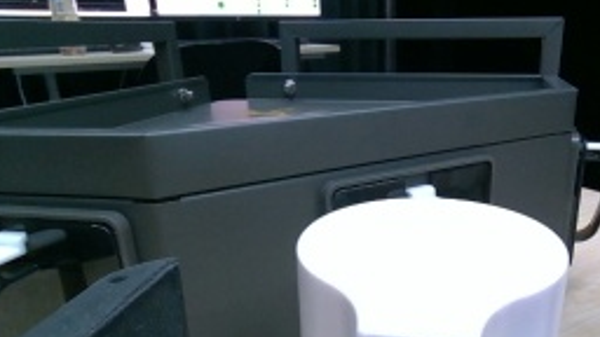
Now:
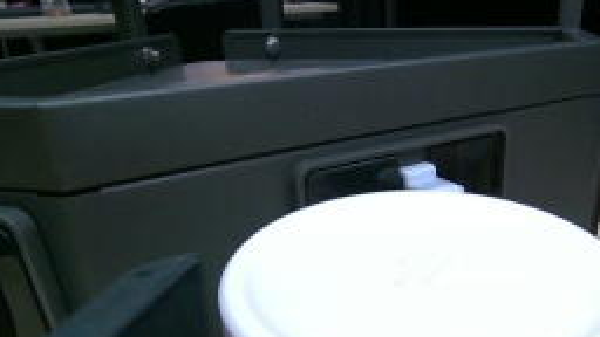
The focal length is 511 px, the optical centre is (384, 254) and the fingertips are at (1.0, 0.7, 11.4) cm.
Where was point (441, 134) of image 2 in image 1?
[439, 162]
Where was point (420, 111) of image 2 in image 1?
[423, 143]
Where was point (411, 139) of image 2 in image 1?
[414, 165]
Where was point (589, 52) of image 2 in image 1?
[562, 98]
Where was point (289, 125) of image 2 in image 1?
[321, 151]
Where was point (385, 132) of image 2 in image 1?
[393, 160]
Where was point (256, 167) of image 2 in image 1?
[294, 185]
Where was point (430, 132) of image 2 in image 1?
[429, 160]
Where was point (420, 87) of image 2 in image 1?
[423, 125]
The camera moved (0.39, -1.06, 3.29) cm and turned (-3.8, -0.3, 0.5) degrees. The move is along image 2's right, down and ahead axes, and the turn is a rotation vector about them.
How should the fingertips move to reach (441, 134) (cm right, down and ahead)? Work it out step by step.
In image 1: (439, 162)
Lens distortion: small
With the camera's turn undone = (439, 162) rotated by (3.8, 0.3, -0.5) degrees = (442, 126)
Disparity in y = 126 - 134 = -8 px, too small to triangulate
Estimated depth ~ 14.4 cm
Right of the camera = (x - centre x) * depth / focal length = (441 - 384) * 14.4 / 511 = 1.6 cm
Down from the camera = (y - centre y) * depth / focal length = (134 - 254) * 14.4 / 511 = -3.4 cm
From the fingertips = (right, down, depth) - fingertips = (1.6, -3.4, 14.4) - (1.0, 0.7, 11.4) = (0.6, -4.1, 3.0) cm
If I closed now, would that point be between the fingertips? no
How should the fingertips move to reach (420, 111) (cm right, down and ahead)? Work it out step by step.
In image 1: (423, 143)
Lens distortion: small
With the camera's turn undone = (423, 143) rotated by (3.8, 0.3, -0.5) degrees = (425, 107)
Disparity in x = 425 - 420 = 5 px, too small to triangulate
Estimated depth ~ 14.0 cm
Right of the camera = (x - centre x) * depth / focal length = (420 - 384) * 14.0 / 511 = 1.0 cm
Down from the camera = (y - centre y) * depth / focal length = (111 - 254) * 14.0 / 511 = -3.9 cm
From the fingertips = (right, down, depth) - fingertips = (1.0, -3.9, 14.0) - (1.0, 0.7, 11.4) = (0.0, -4.6, 2.6) cm
If I closed now, would that point be between the fingertips? no
